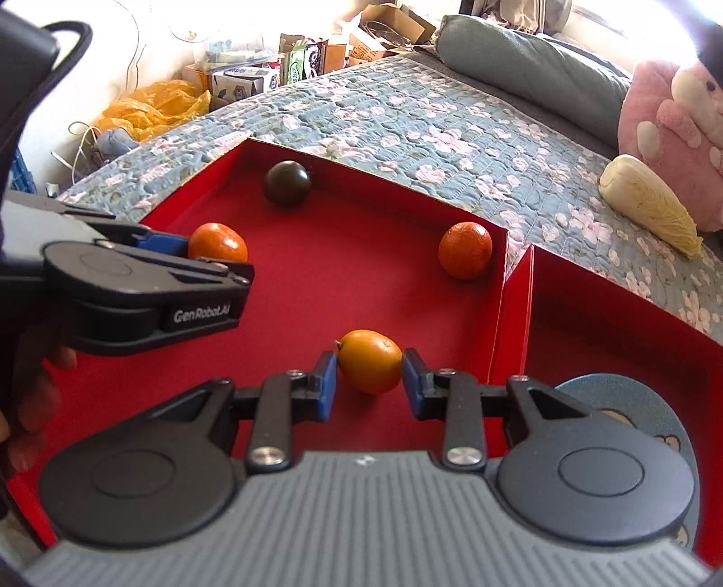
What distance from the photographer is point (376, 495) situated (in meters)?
0.047

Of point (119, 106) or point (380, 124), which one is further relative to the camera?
point (119, 106)

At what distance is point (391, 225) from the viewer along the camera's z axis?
0.869 ft

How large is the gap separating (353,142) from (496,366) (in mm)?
283

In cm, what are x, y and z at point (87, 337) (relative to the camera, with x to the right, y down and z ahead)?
(-7.1, 1.5, 6.2)

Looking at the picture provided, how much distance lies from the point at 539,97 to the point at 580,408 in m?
0.712

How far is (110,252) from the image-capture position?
89 mm

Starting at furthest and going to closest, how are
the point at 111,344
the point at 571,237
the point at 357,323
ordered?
the point at 571,237 → the point at 357,323 → the point at 111,344

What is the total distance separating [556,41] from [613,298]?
2.694 ft

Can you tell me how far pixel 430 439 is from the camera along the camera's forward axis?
0.540ft

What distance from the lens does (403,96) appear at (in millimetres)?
465

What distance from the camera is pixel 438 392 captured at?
99 mm

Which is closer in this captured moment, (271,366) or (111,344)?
(111,344)

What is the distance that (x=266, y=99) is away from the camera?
40.1 centimetres

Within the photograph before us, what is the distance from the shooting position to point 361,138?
35.7 cm

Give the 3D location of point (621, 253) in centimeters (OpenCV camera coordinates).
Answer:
(29.3, -2.8, 30.5)

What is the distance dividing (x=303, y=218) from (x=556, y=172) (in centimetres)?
35.4

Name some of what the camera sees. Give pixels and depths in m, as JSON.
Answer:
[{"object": "smaller yellow-orange fruit", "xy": [369, 366], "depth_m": 0.139}, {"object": "blue round plate", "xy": [642, 407], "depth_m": 0.159}]
